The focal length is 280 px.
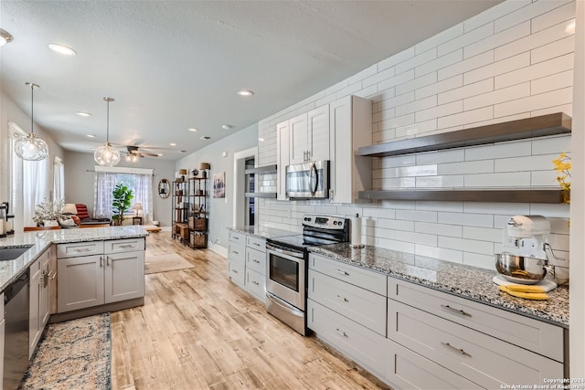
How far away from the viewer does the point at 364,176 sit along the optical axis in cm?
264

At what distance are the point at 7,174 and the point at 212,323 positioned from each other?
3.33 m

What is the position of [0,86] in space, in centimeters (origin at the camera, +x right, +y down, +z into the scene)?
(-333, -124, 320)

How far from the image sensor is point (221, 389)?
78.2 inches

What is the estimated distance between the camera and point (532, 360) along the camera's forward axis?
127cm

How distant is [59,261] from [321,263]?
2.71 metres

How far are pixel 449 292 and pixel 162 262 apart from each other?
533cm

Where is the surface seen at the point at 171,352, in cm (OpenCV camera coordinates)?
(-106, 137, 245)

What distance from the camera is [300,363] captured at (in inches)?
89.2

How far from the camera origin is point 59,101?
375cm

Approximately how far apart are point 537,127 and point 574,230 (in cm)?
70

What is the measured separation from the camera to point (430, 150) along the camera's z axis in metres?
2.20

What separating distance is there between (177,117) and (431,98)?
3.77 m

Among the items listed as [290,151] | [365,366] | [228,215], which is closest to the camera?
[365,366]

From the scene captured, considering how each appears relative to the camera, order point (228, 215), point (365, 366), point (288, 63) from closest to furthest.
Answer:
point (365, 366)
point (288, 63)
point (228, 215)

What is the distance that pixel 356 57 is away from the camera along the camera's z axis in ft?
8.32

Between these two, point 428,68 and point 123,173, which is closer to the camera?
point 428,68

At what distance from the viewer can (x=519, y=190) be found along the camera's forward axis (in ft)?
5.13

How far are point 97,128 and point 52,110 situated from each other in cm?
115

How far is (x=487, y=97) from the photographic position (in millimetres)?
1915

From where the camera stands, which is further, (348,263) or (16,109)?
(16,109)

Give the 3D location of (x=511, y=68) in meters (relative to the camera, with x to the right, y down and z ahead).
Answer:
(1.41, -0.81, 1.80)
